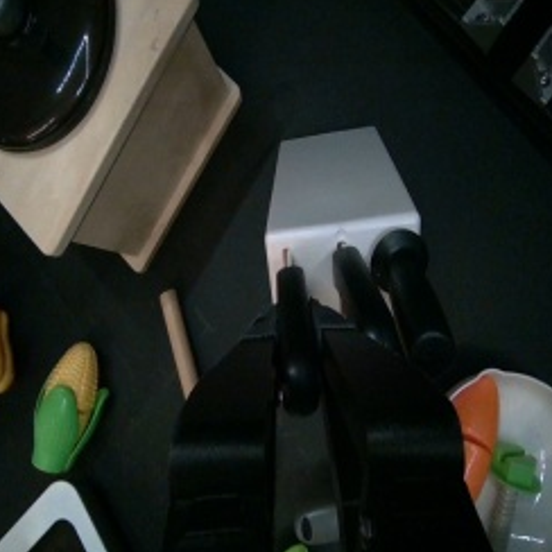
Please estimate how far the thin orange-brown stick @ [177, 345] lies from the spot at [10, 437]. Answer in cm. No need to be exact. 19
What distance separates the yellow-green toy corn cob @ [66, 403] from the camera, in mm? 287
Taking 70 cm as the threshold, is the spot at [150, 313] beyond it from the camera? nope
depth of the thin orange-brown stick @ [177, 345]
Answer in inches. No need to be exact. 12
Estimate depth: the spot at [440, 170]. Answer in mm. 294
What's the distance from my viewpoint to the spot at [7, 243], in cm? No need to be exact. 36
